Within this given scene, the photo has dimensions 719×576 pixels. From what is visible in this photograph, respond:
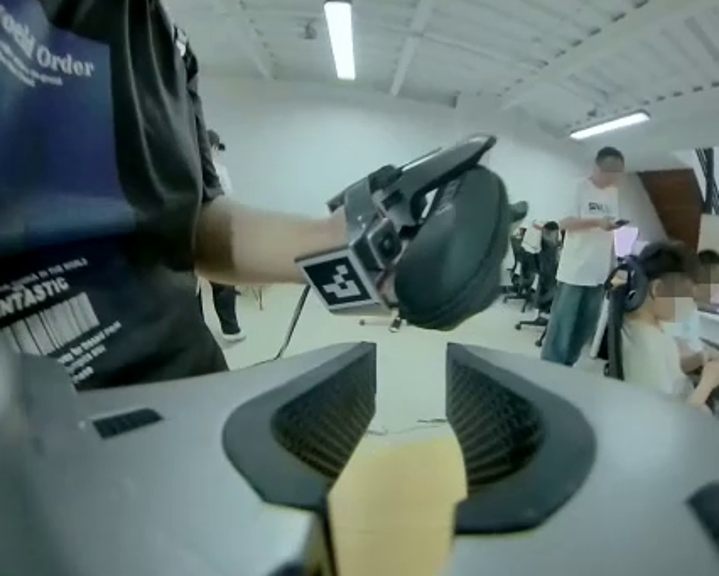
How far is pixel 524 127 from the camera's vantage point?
109.82 inches

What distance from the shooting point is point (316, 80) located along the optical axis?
9.265 ft

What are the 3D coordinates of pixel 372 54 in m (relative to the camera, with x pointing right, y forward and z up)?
(0.041, 2.214, 2.721)

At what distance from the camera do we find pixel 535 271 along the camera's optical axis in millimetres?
2376

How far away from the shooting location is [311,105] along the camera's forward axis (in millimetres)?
2943

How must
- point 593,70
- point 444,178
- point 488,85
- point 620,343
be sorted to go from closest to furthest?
point 444,178 < point 620,343 < point 593,70 < point 488,85

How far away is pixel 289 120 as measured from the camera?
2999mm

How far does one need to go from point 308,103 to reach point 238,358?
10.490 ft

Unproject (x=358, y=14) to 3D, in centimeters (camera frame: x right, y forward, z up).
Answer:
(-13.4, 152.5, 249.8)

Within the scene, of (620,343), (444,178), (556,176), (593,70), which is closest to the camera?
(444,178)

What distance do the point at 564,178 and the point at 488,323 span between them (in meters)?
2.781

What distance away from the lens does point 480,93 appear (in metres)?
2.616

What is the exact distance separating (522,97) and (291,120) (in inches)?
123.53

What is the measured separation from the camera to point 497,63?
5.960ft

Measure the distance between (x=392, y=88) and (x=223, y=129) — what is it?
2.441 metres

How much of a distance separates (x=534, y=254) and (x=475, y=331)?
41.44 inches

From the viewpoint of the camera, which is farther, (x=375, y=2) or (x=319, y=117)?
(x=319, y=117)

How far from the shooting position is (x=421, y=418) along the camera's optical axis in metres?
1.599

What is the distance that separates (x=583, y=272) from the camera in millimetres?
1381

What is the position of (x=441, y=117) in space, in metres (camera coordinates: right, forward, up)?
(1.121, 2.926, 2.398)

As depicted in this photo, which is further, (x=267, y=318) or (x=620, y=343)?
(x=267, y=318)

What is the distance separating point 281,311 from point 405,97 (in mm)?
3290

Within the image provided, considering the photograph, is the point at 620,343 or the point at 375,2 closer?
the point at 620,343
